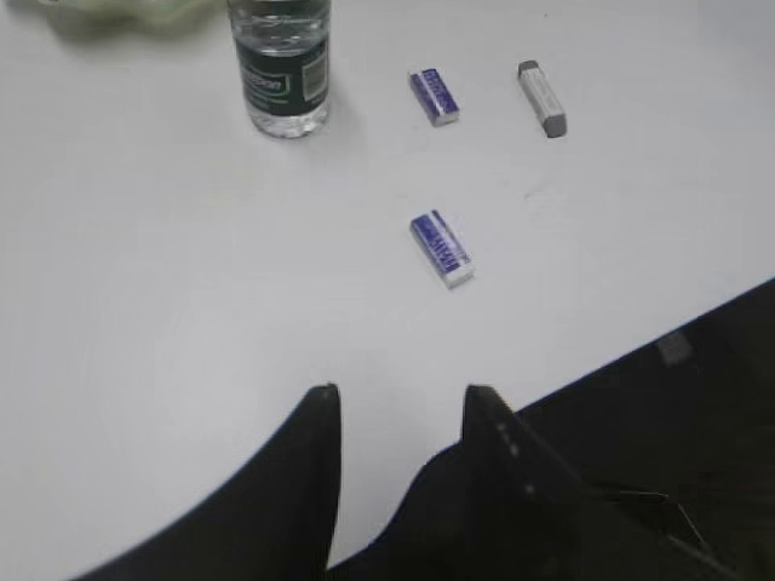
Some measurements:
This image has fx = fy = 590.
Edge to edge, how wide is the blue-and-white eraser at pixel (453, 263)? [cm] Answer in JSON. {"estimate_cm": 2.2}
Along the viewing direction, how far away is the blue-and-white eraser at pixel (453, 263)? [cm] Answer in JSON. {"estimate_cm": 37.0}
Give the true size of the blue-and-white eraser at pixel (453, 263) along its longest axis. [cm] Answer in JSON. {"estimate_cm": 5.0}
